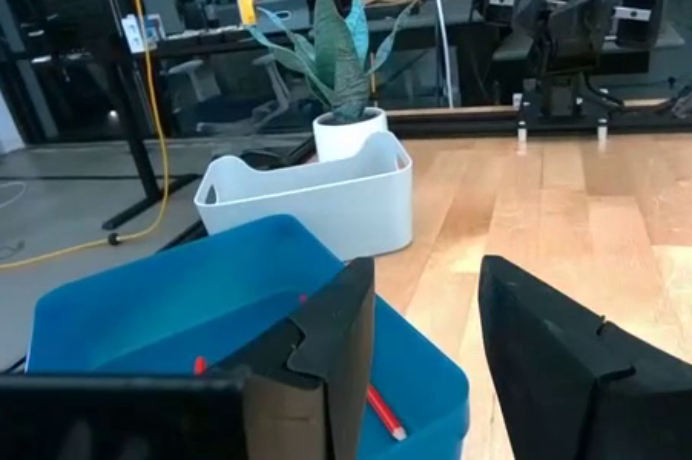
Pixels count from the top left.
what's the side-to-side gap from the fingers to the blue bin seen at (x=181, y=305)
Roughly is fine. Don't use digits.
Left one hundred seventy-one millimetres

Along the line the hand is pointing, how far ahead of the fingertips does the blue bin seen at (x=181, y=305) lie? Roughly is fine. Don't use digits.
Two hundred forty millimetres

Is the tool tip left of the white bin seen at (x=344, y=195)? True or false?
False

